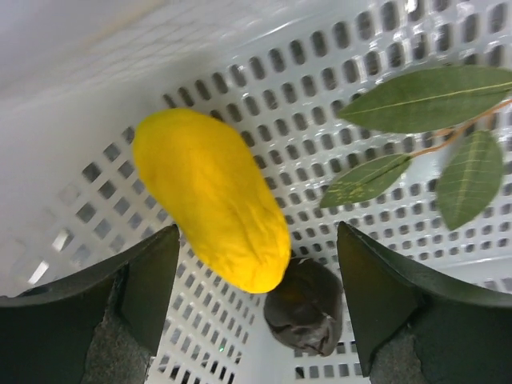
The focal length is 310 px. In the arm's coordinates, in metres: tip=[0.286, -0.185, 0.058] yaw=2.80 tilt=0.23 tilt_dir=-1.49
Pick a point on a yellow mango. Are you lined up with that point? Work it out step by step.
Yellow mango: at (212, 200)
Going straight down, the gripper lands at: (258, 223)
Gap right in the image ≈ -0.018 m
Gap up in the image ≈ 0.022 m
Image right, in the arm's axes = (cos(yaw), sin(yaw)) = (cos(2.80), sin(2.80)) = (-0.942, 0.335)
Image up, in the arm's axes = (-sin(yaw), cos(yaw)) = (-0.335, -0.942)
Move = gap right × image right + gap up × image up = -0.018 × (-0.942, 0.335) + 0.022 × (-0.335, -0.942) = (0.010, -0.027) m
Target = tip + move = (0.286, -0.185) + (0.010, -0.027) = (0.296, -0.212) m
Distance to move = √(0.010² + (-0.027)²) = 0.029 m
Lined up (within 0.02 m)? 0.029 ≥ 0.02, so no
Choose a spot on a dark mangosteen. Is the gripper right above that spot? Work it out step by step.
Dark mangosteen: at (306, 308)
Going straight down, the gripper lands at: (258, 223)
Gap right in the image ≈ 0.028 m
Gap up in the image ≈ -0.063 m
Image right, in the arm's axes = (cos(yaw), sin(yaw)) = (cos(2.80), sin(2.80)) = (-0.942, 0.335)
Image up, in the arm's axes = (-sin(yaw), cos(yaw)) = (-0.335, -0.942)
Move = gap right × image right + gap up × image up = 0.028 × (-0.942, 0.335) + (-0.063) × (-0.335, -0.942) = (-0.005, 0.069) m
Target = tip + move = (0.286, -0.185) + (-0.005, 0.069) = (0.281, -0.116) m
Distance to move = √((-0.005)² + 0.069²) = 0.069 m
Lined up (within 0.02 m)? 0.069 ≥ 0.02, so no
